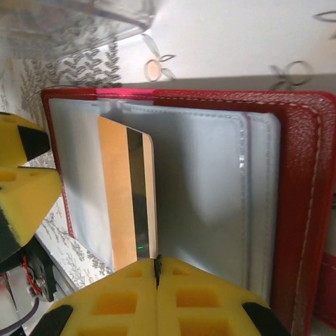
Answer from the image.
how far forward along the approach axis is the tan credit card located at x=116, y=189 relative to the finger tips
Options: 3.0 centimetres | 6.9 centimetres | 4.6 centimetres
3.0 centimetres

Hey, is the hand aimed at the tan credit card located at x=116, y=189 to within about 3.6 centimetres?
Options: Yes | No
Yes

